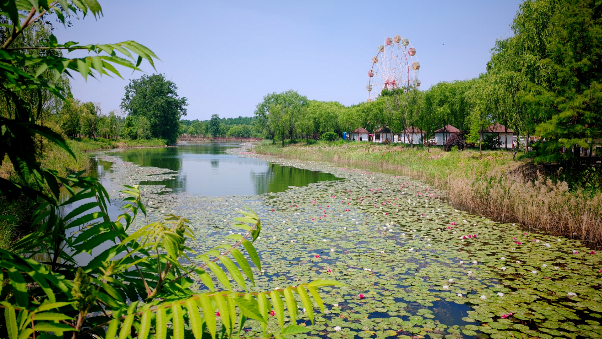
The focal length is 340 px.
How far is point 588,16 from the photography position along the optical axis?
1052cm

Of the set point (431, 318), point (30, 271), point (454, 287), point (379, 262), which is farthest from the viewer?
point (379, 262)

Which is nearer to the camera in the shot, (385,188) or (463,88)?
(385,188)

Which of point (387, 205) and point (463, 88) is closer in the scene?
point (387, 205)

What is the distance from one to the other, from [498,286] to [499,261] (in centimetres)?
128

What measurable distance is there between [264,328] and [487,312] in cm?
437

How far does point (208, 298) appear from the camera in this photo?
1.47 metres

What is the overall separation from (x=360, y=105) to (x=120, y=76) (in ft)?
210

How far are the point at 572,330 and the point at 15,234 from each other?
9698mm

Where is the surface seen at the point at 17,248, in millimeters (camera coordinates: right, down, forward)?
(-1456, 404, 1747)

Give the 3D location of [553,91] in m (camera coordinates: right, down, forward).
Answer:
(8.59, -2.64, 11.60)

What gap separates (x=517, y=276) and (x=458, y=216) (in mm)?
4465

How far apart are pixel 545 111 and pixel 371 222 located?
7310 millimetres

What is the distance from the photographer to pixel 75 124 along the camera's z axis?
125 feet

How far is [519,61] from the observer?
13.7m

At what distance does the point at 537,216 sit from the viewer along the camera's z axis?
29.6 ft

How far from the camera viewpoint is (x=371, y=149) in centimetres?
3497

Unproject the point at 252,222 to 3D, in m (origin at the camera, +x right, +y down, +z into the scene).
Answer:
(-0.27, 0.29, 1.90)

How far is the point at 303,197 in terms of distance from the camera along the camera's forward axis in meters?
13.5

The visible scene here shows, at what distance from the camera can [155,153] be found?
142 ft

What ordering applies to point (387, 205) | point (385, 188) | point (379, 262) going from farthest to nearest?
point (385, 188)
point (387, 205)
point (379, 262)

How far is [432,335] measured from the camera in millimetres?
4172

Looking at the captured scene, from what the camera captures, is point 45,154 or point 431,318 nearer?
point 431,318
